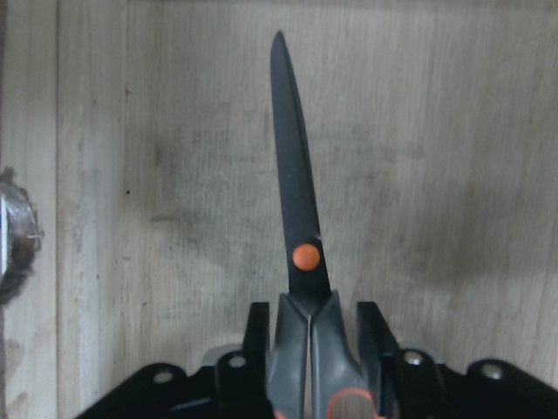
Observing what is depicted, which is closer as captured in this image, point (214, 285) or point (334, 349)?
point (334, 349)

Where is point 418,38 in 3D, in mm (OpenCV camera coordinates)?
(57, -74, 177)

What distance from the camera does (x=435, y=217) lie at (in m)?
0.188

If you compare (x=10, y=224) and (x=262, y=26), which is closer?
(x=10, y=224)

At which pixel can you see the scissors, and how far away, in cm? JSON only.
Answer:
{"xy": [297, 219], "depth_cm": 13.8}

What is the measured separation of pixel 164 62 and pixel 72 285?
0.337ft

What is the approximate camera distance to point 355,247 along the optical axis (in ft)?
0.630

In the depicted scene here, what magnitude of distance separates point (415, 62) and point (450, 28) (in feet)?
0.066

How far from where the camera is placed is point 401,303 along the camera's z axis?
0.643 feet

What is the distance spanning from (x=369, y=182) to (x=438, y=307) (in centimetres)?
7.0

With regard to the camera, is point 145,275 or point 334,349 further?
point 145,275

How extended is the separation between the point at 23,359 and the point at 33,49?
0.106 m

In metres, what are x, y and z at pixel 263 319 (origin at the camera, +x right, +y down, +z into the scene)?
(-0.007, 0.036, 0.131)

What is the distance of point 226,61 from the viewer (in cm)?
18.2

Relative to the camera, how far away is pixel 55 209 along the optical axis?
0.148m

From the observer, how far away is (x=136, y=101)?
0.607ft

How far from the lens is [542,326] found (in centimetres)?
19.7

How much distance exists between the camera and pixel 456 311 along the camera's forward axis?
0.643ft
